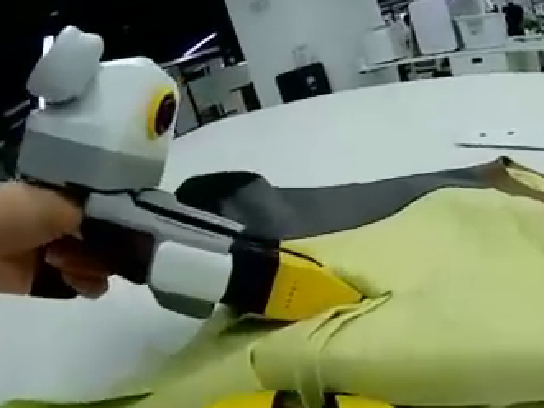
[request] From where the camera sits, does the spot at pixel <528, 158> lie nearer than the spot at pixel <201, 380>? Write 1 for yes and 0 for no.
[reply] 0
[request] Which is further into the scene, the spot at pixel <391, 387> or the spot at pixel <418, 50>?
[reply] The spot at pixel <418, 50>.
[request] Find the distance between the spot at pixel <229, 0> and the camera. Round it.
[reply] 288 cm.
